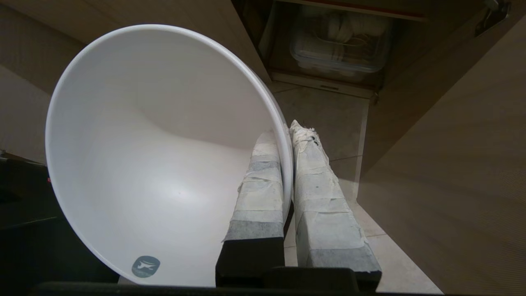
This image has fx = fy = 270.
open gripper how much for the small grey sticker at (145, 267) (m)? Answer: 0.012 metres
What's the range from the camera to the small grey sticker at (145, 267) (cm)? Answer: 13.7 centimetres
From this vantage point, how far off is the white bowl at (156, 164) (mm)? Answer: 168 millimetres
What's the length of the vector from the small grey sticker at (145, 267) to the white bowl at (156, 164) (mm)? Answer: 60 millimetres
